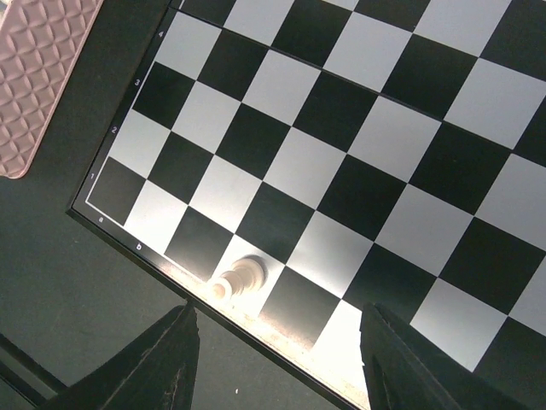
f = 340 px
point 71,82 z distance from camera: 0.233 m
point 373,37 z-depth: 0.162 m
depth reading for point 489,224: 0.145 m
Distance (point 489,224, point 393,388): 0.103 m
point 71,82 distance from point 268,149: 0.161 m
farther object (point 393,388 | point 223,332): Point 223,332
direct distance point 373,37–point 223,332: 0.177 m
